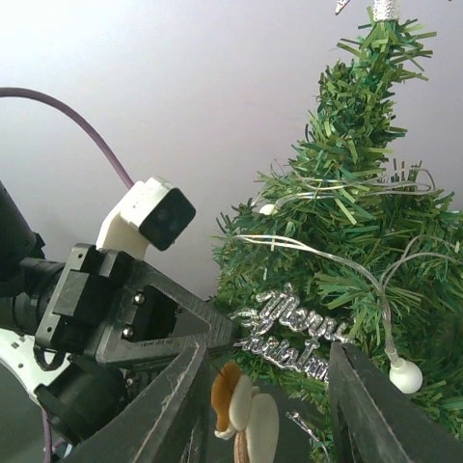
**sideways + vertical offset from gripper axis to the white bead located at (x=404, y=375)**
6.7 cm to the right; 7.1 cm down

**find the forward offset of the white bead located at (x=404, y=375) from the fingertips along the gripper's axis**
6.4 cm

